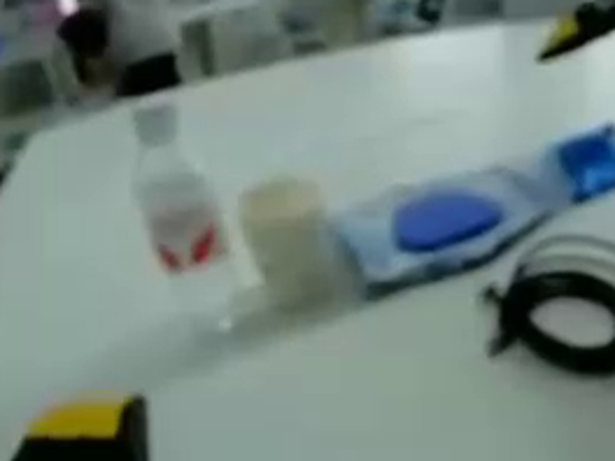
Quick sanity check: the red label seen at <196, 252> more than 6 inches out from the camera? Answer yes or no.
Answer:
Yes
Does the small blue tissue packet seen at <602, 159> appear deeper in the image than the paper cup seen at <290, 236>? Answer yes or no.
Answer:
Yes
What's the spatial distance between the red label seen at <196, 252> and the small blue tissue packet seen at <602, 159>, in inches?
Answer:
16.9
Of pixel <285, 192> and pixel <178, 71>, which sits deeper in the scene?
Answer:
pixel <178, 71>
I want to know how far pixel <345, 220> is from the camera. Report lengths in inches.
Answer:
18.0
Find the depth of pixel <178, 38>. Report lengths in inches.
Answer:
104.1
